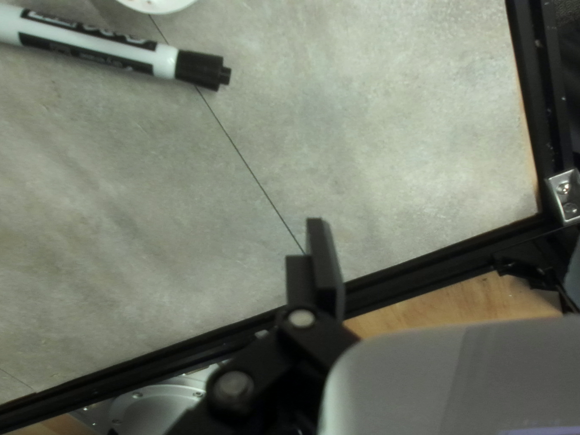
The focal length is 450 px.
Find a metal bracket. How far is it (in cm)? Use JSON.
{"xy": [572, 204], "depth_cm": 28.4}
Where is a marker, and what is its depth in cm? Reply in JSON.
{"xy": [14, 25], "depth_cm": 19.9}
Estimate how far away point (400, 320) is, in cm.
36.1
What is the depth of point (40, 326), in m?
0.341
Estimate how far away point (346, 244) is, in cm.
30.8
